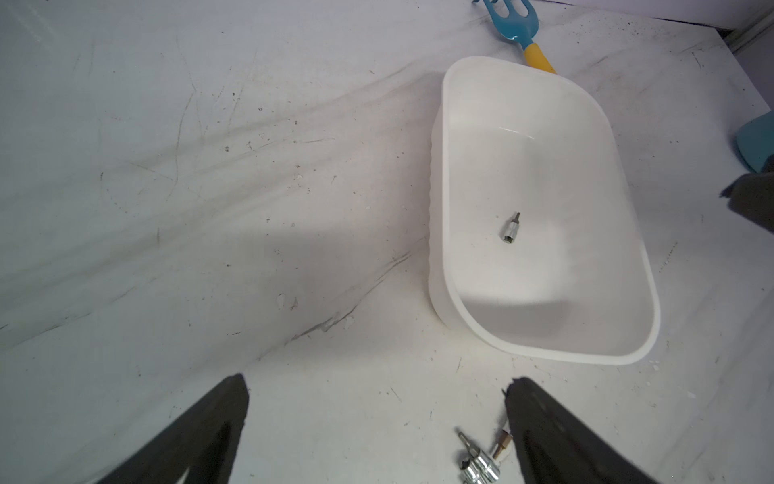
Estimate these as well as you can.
<question>Q: how far are the fingertips from the yellow handle? Give it in mm.</question>
<answer>That's about 420 mm.</answer>
